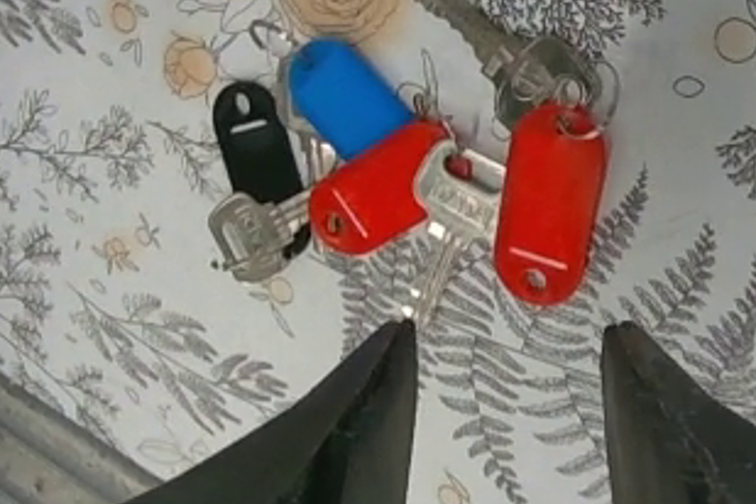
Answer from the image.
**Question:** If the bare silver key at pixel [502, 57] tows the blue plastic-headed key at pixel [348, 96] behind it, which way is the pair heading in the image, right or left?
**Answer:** right

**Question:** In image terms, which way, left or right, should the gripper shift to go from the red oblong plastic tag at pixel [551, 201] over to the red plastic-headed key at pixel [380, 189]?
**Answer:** left

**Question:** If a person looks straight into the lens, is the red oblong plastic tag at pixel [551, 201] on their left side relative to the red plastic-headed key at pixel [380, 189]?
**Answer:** yes

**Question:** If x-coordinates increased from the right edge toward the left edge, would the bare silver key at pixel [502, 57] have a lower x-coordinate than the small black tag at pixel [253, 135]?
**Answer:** yes

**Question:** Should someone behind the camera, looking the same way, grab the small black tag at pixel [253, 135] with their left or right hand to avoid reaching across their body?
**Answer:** left

